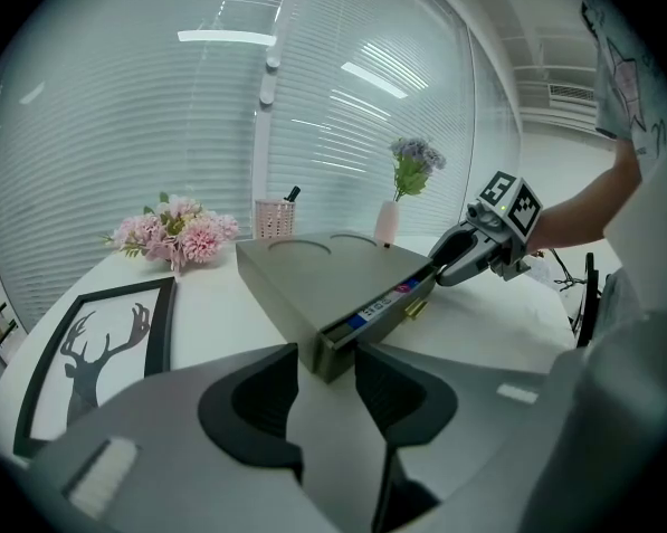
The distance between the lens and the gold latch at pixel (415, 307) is 18.3cm.
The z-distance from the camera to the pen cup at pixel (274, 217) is 30.2cm.
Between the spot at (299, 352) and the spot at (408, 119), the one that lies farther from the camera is the spot at (408, 119).
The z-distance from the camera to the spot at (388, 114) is 42.6cm.
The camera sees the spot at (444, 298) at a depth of 23.7cm.
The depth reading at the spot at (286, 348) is 8.8cm.
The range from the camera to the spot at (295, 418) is 8.0cm.
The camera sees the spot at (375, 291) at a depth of 13.8cm.
